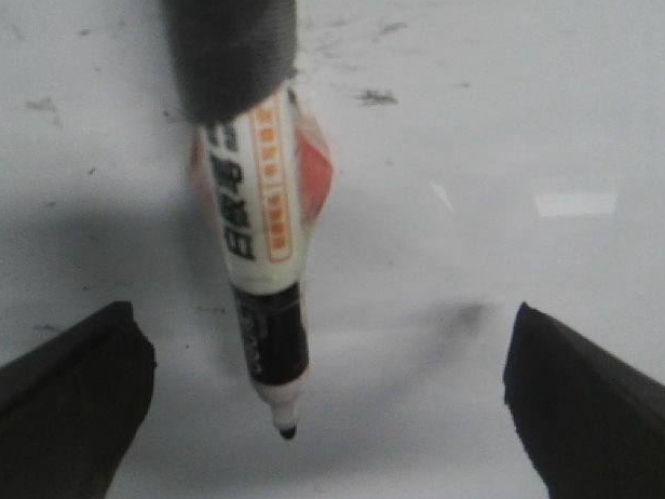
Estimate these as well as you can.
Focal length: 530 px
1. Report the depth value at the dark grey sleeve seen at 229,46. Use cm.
7.6
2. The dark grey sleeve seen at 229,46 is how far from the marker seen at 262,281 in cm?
4.5
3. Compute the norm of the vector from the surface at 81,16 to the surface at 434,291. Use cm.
10.9
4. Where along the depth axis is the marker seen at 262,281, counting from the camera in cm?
10.4
